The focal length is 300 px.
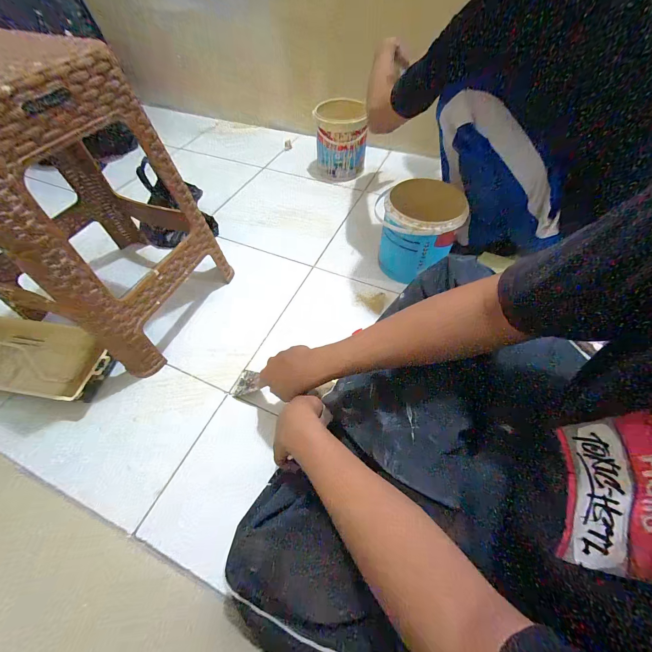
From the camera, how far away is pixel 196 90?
1.264m

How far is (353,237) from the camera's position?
2.894 ft

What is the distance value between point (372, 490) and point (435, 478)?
7.5cm

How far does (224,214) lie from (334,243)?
354 mm

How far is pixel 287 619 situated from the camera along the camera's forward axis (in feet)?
1.014

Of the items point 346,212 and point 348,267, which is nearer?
point 348,267

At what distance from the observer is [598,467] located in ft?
0.835

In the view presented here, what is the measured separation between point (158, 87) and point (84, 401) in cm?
137.7

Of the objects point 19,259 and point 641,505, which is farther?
point 19,259

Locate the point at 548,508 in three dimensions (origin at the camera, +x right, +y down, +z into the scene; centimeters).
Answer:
(20.1, 16.6, 26.8)

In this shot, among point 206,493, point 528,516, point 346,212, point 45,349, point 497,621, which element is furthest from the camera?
point 346,212

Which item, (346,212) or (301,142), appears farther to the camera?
(301,142)

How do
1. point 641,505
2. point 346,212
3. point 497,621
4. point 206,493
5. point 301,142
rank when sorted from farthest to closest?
point 301,142
point 346,212
point 206,493
point 497,621
point 641,505

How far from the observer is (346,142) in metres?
0.954

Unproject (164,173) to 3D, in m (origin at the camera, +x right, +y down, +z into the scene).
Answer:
(-0.298, -0.281, 0.544)

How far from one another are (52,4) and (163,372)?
123.0 cm

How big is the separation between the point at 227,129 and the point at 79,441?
4.316 ft

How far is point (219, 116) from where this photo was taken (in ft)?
4.529

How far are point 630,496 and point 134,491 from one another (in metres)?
0.653

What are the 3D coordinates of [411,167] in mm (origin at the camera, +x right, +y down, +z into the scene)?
(305, -563, 1049)

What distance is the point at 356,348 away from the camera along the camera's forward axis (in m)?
0.437

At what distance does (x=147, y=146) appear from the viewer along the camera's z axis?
1.653 ft

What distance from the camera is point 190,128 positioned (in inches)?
48.61
